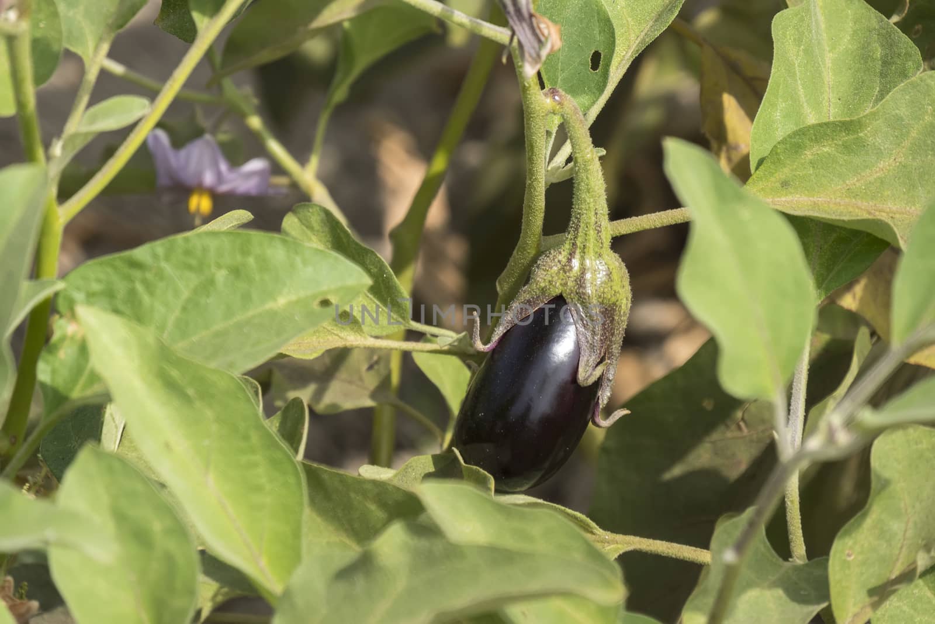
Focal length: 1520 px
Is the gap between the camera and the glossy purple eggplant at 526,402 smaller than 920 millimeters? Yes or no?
yes
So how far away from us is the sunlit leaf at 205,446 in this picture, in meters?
0.429 meters
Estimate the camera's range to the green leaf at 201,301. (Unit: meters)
0.451 meters
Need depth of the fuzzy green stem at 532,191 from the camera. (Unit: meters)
0.517 meters
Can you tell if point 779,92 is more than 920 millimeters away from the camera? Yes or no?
no
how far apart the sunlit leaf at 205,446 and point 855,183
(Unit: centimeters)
25.1 centimeters
